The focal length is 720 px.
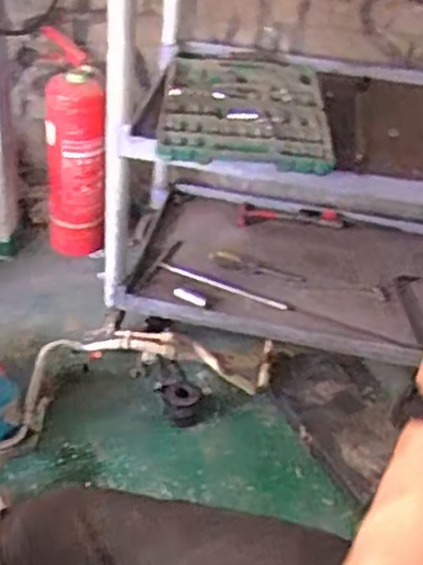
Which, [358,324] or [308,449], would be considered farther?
[358,324]

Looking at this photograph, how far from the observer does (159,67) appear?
156.3 centimetres

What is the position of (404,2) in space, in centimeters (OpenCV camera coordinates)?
(41.4, -60.6, 160.1)

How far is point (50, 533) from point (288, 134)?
2.820 ft

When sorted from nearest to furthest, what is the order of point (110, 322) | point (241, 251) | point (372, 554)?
point (372, 554) < point (110, 322) < point (241, 251)

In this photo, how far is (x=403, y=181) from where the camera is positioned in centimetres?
117.7

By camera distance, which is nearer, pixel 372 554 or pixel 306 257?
pixel 372 554

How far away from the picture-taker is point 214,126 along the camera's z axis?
47.78 inches

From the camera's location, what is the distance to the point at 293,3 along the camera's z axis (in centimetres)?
162.6

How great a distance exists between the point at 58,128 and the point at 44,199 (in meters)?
0.318

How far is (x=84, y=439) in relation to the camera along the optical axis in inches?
48.89

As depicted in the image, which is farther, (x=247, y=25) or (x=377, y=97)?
(x=247, y=25)

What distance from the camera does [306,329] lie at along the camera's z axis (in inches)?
55.00

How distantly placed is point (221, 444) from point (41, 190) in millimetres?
864

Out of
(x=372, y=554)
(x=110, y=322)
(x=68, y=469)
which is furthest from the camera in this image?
(x=110, y=322)

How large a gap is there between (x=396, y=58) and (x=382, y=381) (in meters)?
0.719

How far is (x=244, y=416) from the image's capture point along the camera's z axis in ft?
4.338

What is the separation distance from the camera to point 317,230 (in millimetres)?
1666

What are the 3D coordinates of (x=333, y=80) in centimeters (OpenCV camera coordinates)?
(24.0, -40.0, 145.2)

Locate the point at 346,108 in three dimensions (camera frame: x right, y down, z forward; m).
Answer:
(0.249, -0.323, 1.364)

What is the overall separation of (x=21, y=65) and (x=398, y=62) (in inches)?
34.06

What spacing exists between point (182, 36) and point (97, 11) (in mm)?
222

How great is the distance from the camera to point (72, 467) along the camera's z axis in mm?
1197
